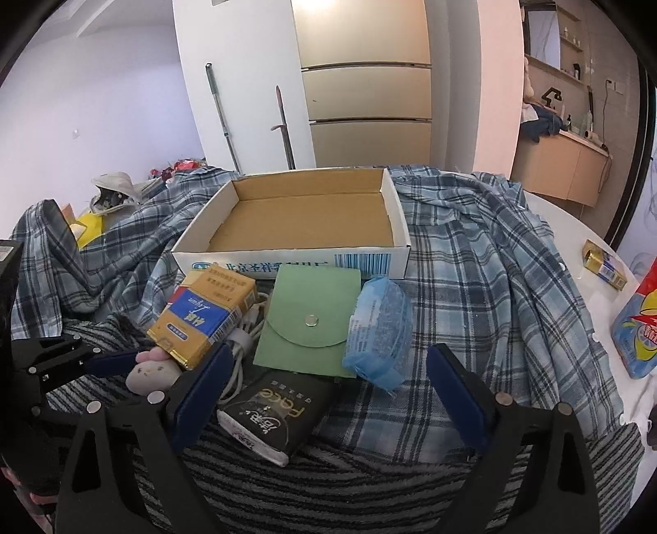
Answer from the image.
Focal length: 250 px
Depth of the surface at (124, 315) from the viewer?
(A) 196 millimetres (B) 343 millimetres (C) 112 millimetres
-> A
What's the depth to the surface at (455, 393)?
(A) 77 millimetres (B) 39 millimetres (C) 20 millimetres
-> A
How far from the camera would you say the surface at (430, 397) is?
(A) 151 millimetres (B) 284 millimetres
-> A
